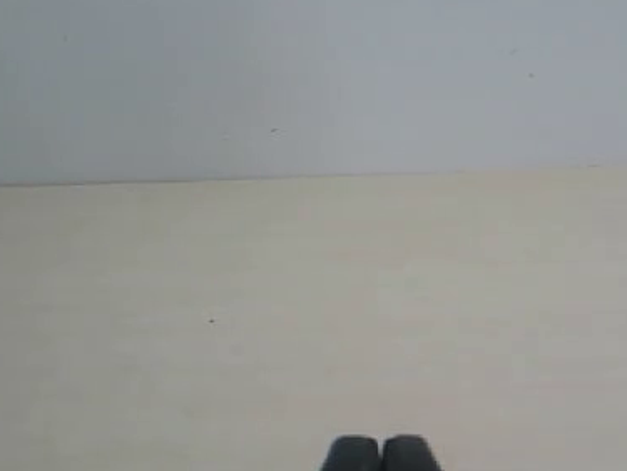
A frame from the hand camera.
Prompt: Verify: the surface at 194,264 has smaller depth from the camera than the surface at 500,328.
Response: No

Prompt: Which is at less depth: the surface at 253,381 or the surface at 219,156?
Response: The surface at 253,381

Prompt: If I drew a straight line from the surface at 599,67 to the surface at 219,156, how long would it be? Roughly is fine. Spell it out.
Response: Twelve inches

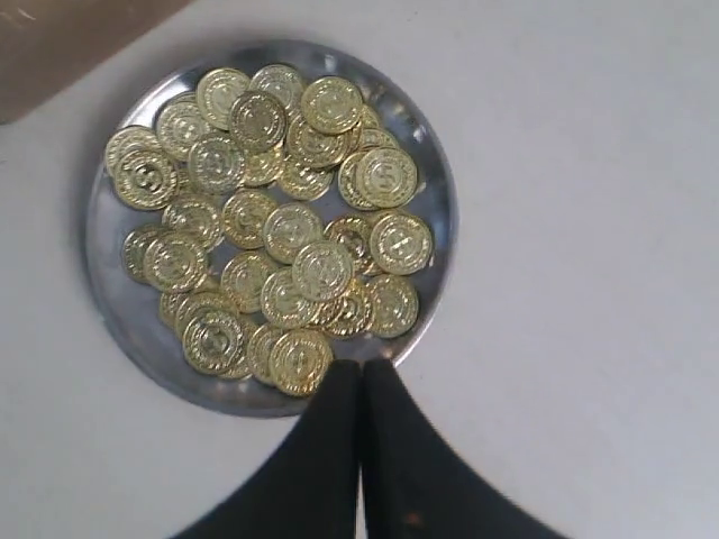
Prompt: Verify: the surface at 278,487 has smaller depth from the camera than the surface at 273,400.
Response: Yes

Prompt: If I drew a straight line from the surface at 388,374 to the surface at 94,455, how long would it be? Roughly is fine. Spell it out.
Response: Eleven inches

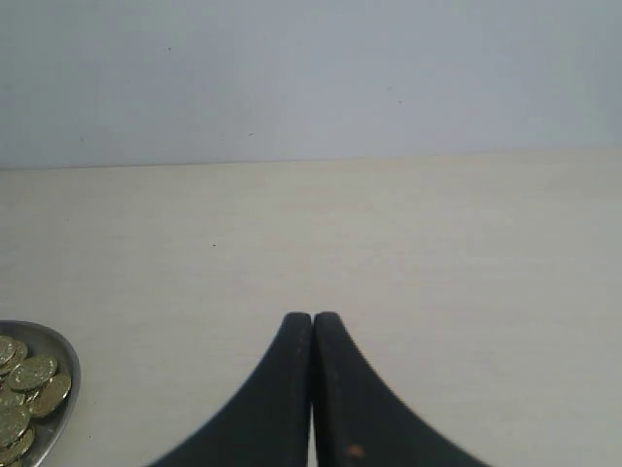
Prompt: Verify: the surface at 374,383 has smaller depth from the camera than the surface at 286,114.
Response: Yes

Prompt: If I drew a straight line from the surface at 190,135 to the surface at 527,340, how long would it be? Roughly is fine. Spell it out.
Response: Nineteen inches

